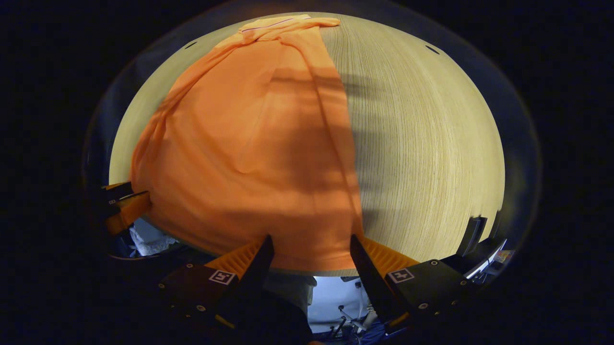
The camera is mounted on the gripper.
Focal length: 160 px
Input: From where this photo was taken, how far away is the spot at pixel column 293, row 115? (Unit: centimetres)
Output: Roughly 12.9 cm.
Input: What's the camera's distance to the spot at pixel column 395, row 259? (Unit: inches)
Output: Roughly 3.3 in.
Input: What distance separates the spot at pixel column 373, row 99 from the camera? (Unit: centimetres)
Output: Roughly 13.6 cm.
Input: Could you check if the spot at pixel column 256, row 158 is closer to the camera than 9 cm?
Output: Nope.
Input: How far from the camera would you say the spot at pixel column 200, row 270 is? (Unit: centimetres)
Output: Roughly 6.1 cm.
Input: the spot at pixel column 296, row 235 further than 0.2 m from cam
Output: Nope.
